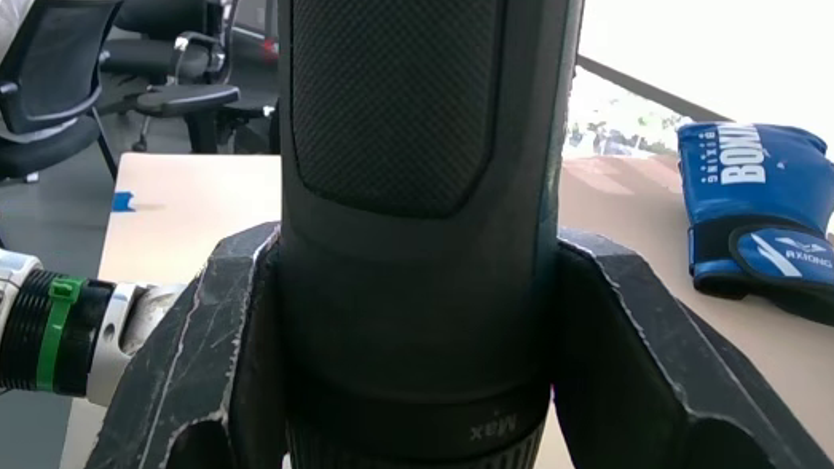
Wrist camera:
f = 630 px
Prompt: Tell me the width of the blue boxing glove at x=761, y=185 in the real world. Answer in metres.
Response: 0.142 m wide.

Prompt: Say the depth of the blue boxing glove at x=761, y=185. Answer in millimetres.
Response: 626 mm, roughly.

